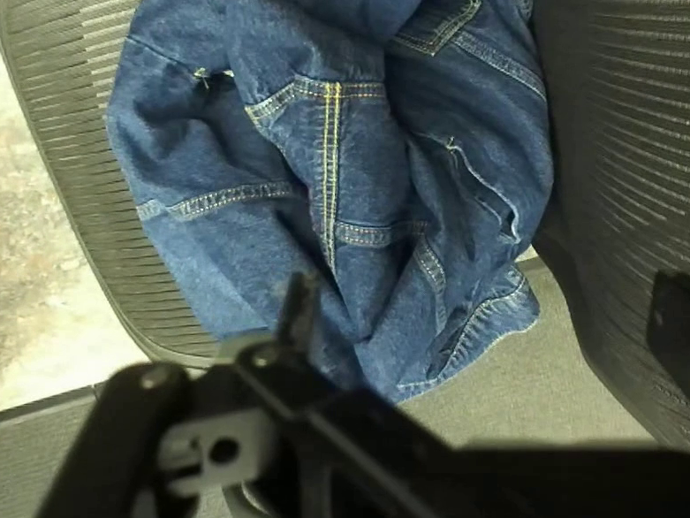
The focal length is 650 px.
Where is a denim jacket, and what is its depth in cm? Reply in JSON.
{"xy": [321, 149], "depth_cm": 42.4}
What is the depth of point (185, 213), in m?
0.445
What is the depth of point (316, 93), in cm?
40.7
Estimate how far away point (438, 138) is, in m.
0.483
